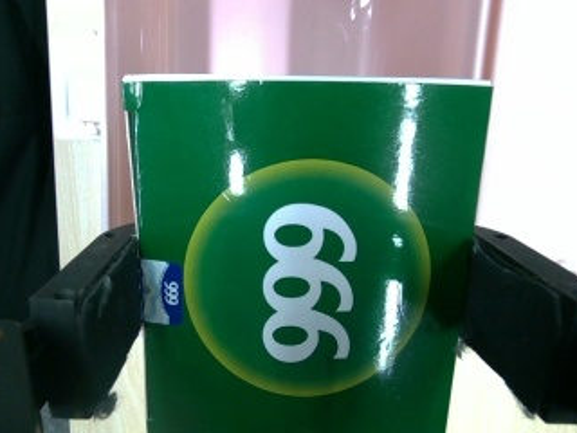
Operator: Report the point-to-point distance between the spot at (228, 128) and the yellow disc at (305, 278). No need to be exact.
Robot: About 4 cm, straight-line.
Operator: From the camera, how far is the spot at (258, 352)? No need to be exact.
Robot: I'd estimate 9 cm.
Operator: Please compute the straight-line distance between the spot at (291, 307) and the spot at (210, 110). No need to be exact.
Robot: They're about 5 cm apart.
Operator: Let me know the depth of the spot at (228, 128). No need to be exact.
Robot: It's about 8 cm away.
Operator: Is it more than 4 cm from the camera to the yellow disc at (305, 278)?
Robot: yes
